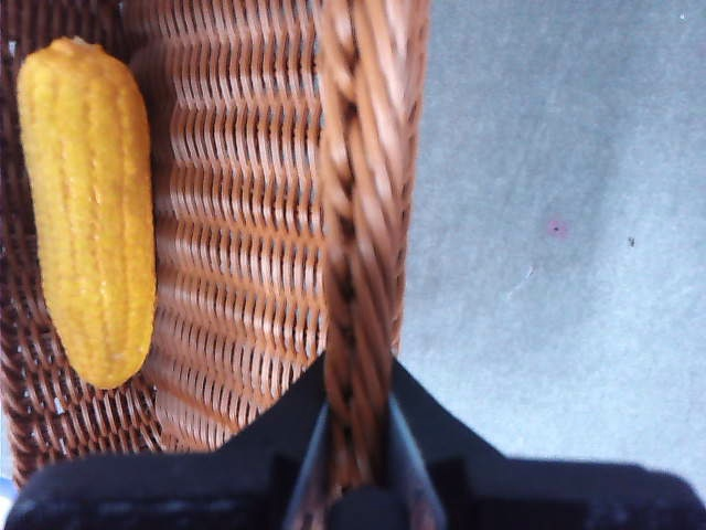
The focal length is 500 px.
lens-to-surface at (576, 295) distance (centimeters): 28
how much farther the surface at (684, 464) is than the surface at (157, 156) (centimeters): 5
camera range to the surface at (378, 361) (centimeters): 10
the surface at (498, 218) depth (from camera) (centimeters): 28
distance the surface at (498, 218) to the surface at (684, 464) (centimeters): 17
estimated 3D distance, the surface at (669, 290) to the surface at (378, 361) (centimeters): 23
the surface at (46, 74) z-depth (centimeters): 18
